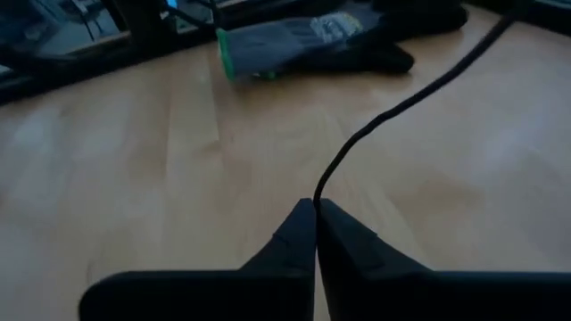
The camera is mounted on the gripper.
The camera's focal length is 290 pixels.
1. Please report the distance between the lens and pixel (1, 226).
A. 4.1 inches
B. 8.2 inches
B
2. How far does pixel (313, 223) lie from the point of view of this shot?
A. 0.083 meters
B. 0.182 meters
A
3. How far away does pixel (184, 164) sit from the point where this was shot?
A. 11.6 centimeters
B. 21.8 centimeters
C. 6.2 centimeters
B
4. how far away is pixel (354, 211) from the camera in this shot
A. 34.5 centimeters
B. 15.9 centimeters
B
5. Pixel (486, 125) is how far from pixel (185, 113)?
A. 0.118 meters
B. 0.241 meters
B
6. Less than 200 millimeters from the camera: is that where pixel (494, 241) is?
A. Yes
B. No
A
